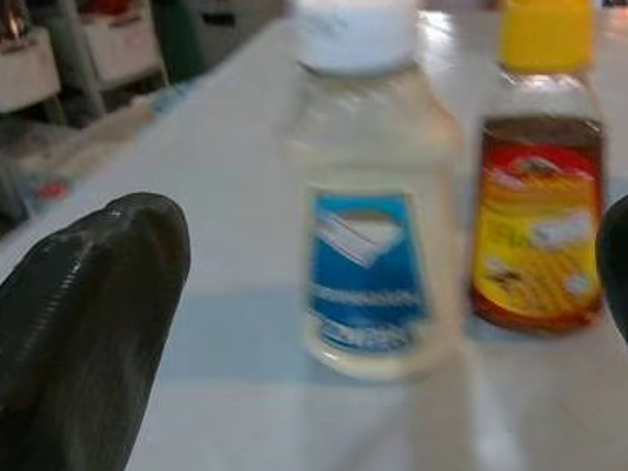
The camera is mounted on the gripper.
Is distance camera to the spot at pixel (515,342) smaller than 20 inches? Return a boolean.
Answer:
True
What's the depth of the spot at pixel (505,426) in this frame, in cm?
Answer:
It's roughly 24.4 centimeters from the lens.
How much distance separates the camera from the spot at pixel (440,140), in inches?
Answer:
Around 9.4 inches.
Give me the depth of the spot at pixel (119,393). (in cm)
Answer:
Roughly 8.0 centimeters.
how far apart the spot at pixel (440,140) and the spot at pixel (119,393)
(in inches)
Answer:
Somewhere around 7.1 inches.
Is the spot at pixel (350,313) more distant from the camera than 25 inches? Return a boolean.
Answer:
False
